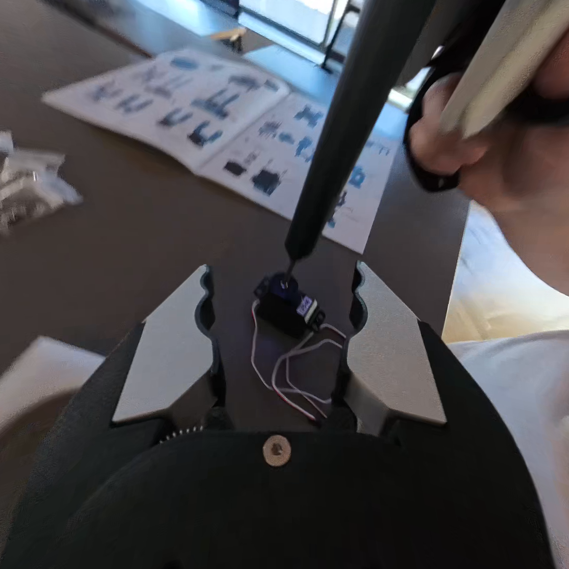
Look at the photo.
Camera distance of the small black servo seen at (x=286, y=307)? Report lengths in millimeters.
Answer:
Depth: 171 mm.
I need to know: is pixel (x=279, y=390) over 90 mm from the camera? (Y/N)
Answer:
Y
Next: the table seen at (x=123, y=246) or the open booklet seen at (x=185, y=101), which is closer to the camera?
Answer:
Going with the table.
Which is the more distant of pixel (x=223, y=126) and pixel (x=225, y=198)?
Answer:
Pixel (x=223, y=126) is more distant.
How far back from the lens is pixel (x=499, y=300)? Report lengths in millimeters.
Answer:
I'd estimate 1802 mm.
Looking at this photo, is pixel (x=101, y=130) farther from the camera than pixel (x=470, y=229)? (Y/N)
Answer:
N
